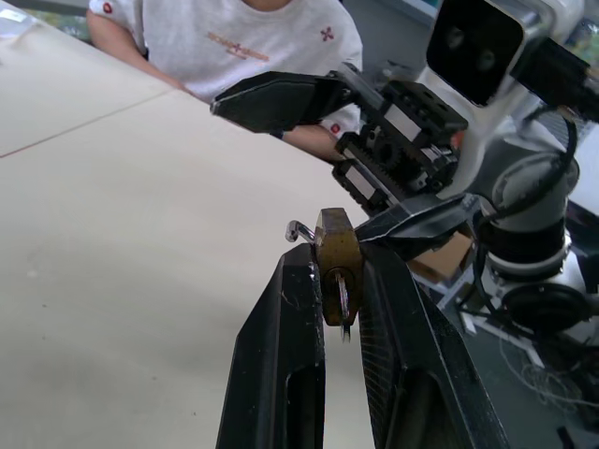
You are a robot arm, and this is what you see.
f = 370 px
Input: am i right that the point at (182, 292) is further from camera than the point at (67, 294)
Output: yes
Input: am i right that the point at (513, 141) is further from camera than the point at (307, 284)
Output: yes
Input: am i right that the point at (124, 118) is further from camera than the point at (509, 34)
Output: yes
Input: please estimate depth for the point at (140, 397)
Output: Maybe 7.3 inches.
